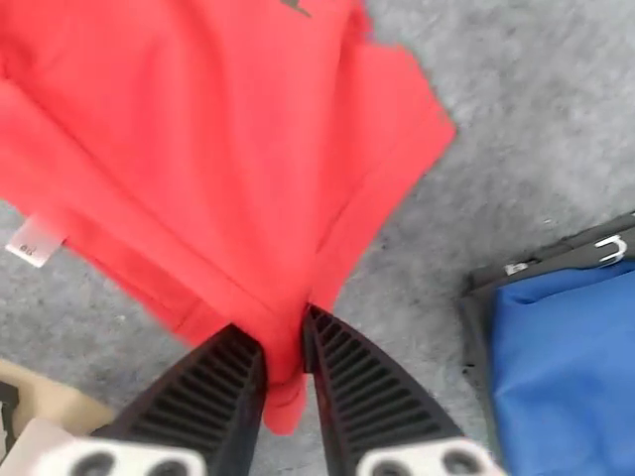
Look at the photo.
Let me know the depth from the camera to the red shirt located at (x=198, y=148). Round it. 16 centimetres or so.
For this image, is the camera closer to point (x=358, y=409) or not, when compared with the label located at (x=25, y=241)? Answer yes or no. Yes.
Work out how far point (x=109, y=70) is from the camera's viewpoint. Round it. Roughly 17 centimetres from the viewpoint.
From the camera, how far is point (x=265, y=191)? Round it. It's 16 centimetres away.
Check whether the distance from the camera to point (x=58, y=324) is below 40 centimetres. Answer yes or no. Yes.
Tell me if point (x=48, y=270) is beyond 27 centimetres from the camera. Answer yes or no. No.
